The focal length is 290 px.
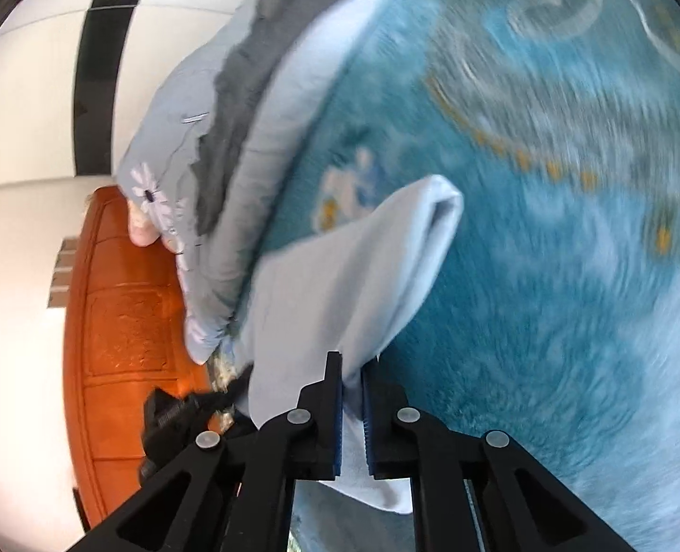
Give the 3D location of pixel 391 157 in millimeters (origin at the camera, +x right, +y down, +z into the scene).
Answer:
(32, -73, 166)

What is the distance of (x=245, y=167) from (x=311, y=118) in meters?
0.104

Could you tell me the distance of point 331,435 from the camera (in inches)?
2.80

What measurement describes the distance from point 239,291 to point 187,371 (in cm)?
56.5

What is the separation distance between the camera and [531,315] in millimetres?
97

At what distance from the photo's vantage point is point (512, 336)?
104 mm

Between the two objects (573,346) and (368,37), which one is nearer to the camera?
(573,346)

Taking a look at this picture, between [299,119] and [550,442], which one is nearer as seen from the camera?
[550,442]

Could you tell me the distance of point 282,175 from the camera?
11.51 inches

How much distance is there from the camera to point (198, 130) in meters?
0.595

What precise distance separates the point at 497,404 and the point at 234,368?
546mm

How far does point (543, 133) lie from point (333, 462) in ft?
0.453

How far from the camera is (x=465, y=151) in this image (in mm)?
122

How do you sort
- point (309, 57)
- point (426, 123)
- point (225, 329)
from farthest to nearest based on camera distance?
1. point (225, 329)
2. point (309, 57)
3. point (426, 123)

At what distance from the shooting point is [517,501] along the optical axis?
3.9 cm

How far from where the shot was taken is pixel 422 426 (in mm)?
70

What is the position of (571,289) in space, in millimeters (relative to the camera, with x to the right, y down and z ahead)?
(86, 5, 82)

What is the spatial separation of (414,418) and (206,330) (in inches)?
21.78

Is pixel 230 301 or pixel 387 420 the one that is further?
pixel 230 301

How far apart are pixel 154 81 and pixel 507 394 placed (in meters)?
1.596

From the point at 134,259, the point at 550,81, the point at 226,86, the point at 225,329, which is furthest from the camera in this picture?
the point at 134,259

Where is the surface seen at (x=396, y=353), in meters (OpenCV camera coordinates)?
(0.034, 0.047, 0.168)

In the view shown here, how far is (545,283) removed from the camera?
92 millimetres
